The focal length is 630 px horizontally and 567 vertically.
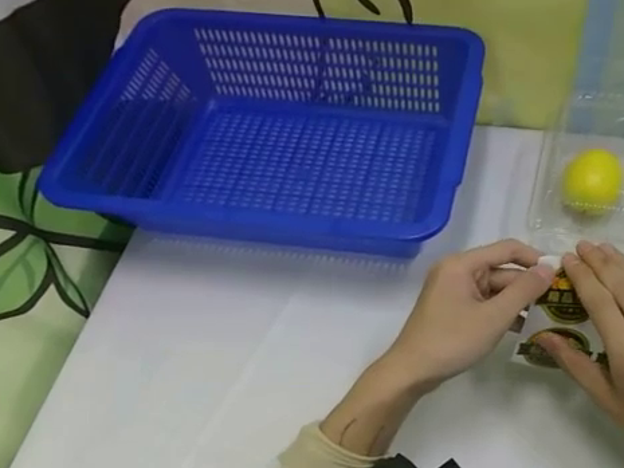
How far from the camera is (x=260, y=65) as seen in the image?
28.24 inches

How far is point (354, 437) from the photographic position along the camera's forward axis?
14.91 inches

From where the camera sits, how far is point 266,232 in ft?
2.089

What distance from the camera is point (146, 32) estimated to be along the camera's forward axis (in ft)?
2.259

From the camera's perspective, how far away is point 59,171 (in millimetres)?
606

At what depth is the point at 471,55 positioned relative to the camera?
58.2 cm

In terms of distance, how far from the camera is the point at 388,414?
0.381 m

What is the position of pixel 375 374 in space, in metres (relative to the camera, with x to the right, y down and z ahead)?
(0.038, 0.097, 0.388)

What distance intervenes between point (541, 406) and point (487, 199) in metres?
0.238

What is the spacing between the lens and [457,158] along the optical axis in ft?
1.687

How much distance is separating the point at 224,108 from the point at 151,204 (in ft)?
0.505

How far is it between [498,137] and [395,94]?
0.121 metres

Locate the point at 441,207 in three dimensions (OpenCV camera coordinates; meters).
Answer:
(0.099, -0.024, 0.486)

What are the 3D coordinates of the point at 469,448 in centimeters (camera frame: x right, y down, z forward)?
(12.0, 18.7, 46.7)

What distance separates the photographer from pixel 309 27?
0.663 meters

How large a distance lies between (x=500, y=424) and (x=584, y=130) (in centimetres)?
33.6
